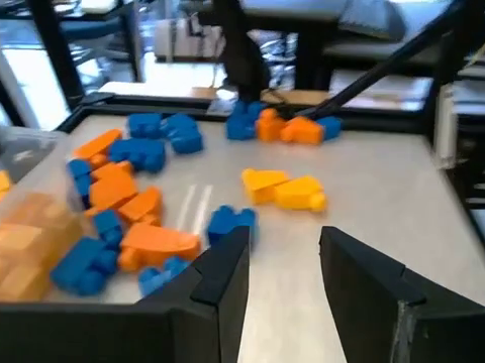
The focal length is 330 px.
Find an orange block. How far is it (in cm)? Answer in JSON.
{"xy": [153, 243], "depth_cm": 41.6}
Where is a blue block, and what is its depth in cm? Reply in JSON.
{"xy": [87, 266], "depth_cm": 39.0}
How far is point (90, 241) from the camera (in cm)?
41.9
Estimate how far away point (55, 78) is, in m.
1.766
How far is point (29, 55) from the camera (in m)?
3.112
